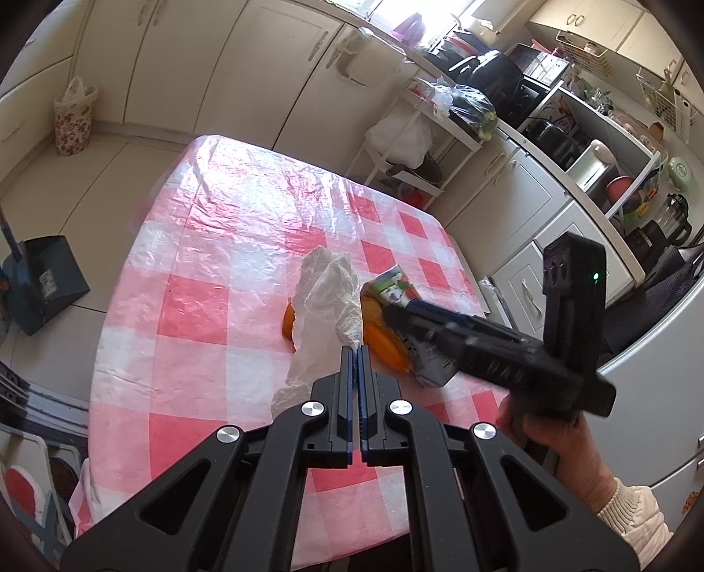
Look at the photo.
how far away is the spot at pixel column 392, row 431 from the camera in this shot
roughly 0.072 m
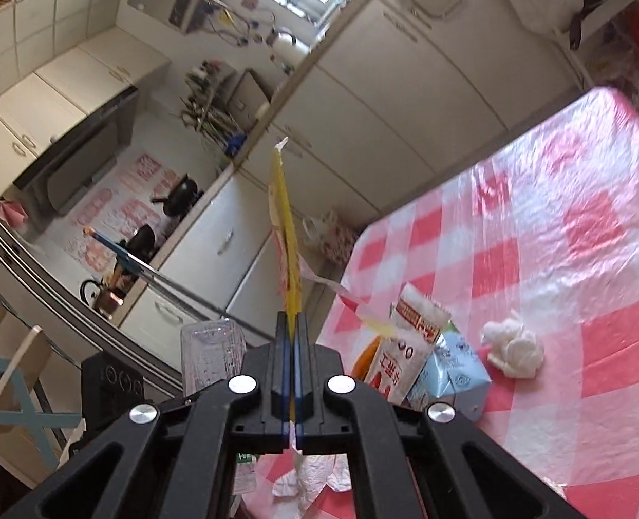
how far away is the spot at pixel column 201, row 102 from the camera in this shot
roughly 1.776 m
